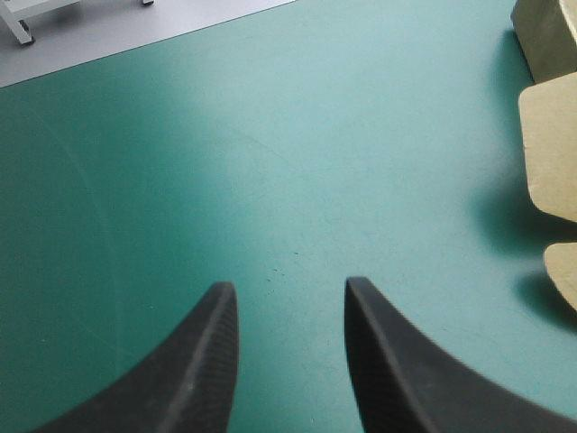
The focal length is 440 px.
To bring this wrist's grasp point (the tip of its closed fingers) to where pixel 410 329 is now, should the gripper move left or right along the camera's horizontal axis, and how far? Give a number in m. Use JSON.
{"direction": "right", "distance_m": 0.023}

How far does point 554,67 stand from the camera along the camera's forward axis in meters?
0.557

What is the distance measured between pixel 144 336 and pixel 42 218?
0.209 m

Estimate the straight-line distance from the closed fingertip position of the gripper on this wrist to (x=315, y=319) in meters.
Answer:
0.351

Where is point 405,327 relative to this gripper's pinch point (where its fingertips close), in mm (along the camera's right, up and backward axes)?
(22, 5, 30)

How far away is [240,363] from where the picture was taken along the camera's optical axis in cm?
43.9

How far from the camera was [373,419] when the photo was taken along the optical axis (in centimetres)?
9.3

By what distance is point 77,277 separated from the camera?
50.2 centimetres

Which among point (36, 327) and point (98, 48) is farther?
point (98, 48)

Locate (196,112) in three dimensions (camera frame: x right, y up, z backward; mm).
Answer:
(-123, 116, -626)

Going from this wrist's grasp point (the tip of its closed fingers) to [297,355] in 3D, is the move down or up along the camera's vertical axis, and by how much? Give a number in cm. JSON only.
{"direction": "down", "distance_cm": 12.7}

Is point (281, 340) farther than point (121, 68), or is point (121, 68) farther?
point (121, 68)

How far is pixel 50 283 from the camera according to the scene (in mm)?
500

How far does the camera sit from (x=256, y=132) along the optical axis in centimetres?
59.9

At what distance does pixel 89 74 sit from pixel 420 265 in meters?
0.553

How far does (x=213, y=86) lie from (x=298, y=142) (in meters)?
0.167

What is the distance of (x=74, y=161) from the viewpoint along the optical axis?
59.4 cm

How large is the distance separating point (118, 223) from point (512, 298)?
0.442m

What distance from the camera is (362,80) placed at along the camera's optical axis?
63.5cm

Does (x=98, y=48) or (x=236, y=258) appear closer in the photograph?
(x=236, y=258)

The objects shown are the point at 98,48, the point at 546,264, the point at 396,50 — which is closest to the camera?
the point at 546,264

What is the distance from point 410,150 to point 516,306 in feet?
0.706

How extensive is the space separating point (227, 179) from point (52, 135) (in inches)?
10.37

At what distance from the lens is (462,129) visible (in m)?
0.574

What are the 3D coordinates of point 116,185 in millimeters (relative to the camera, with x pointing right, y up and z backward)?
(-213, 12, -567)

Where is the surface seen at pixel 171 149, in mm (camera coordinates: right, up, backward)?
(-150, 60, -594)

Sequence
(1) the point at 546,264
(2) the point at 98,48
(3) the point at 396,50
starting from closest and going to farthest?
(1) the point at 546,264
(3) the point at 396,50
(2) the point at 98,48
